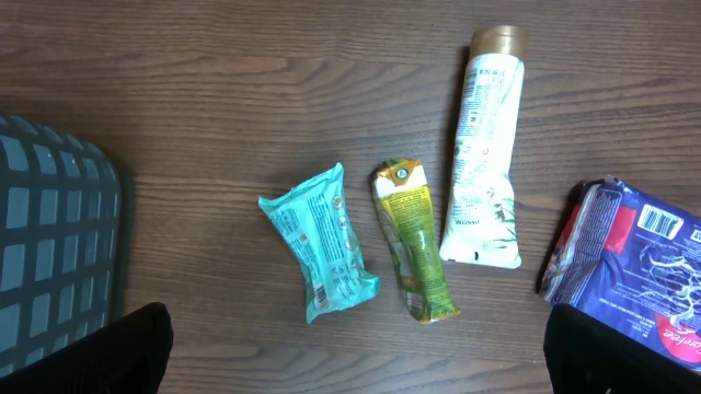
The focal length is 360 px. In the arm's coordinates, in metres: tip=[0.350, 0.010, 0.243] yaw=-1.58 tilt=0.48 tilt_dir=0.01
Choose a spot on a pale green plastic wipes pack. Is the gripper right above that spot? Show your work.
Pale green plastic wipes pack: at (308, 213)
Spot straight below the gripper: (353, 242)
Gap right in the picture ≈ -0.041 m
Gap up in the picture ≈ 0.025 m
Picture right, in the arm's axes = (cos(yaw), sin(yaw)) = (cos(-1.58), sin(-1.58)) = (-0.009, -1.000)
Picture up, in the arm's axes = (-sin(yaw), cos(yaw)) = (1.000, -0.009)
Move = gap right × picture right + gap up × picture up = -0.041 × (-0.009, -1.000) + 0.025 × (1.000, -0.009) = (0.025, 0.041) m
Goal = tip + move = (0.350, 0.010) + (0.025, 0.041) = (0.375, 0.051) m
Length of the move = √(0.025² + 0.041²) = 0.048 m
Lined up (within 0.02 m)? 0.048 ≥ 0.02, so no
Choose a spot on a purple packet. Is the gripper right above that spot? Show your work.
Purple packet: at (624, 266)
Spot straight below the gripper: (353, 242)
Gap right in the picture ≈ 0.218 m
Gap up in the picture ≈ -0.014 m
Picture right, in the arm's axes = (cos(yaw), sin(yaw)) = (cos(-1.58), sin(-1.58)) = (-0.009, -1.000)
Picture up, in the arm's axes = (-sin(yaw), cos(yaw)) = (1.000, -0.009)
Move = gap right × picture right + gap up × picture up = 0.218 × (-0.009, -1.000) + (-0.014) × (1.000, -0.009) = (-0.016, -0.218) m
Goal = tip + move = (0.350, 0.010) + (-0.016, -0.218) = (0.334, -0.208) m
Length of the move = √((-0.016)² + (-0.218)²) = 0.219 m
Lined up (within 0.02 m)? 0.219 ≥ 0.02, so no
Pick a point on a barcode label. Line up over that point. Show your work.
Barcode label: at (661, 222)
Spot straight below the gripper: (353, 242)
Gap right in the picture ≈ 0.245 m
Gap up in the picture ≈ 0.021 m
Picture right, in the arm's axes = (cos(yaw), sin(yaw)) = (cos(-1.58), sin(-1.58)) = (-0.009, -1.000)
Picture up, in the arm's axes = (-sin(yaw), cos(yaw)) = (1.000, -0.009)
Move = gap right × picture right + gap up × picture up = 0.245 × (-0.009, -1.000) + 0.021 × (1.000, -0.009) = (0.019, -0.245) m
Goal = tip + move = (0.350, 0.010) + (0.019, -0.245) = (0.369, -0.235) m
Length of the move = √(0.019² + (-0.245)²) = 0.246 m
Lined up before the move (within 0.02 m)? 0.246 ≥ 0.02, so no
